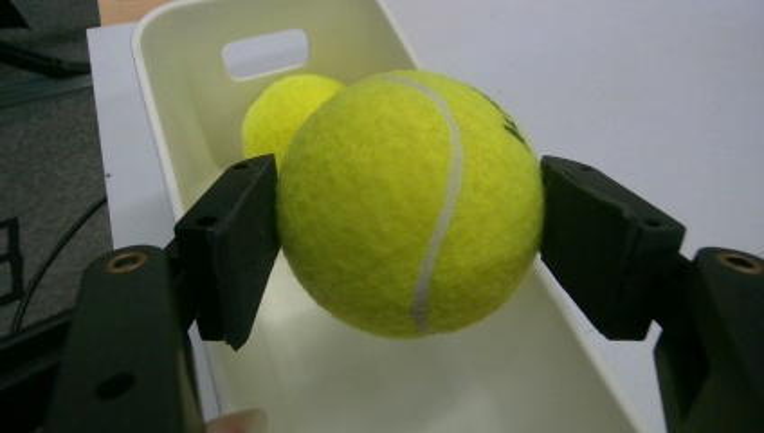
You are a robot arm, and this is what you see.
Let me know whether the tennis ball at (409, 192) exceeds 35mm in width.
Yes
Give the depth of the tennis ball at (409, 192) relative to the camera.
0.066m
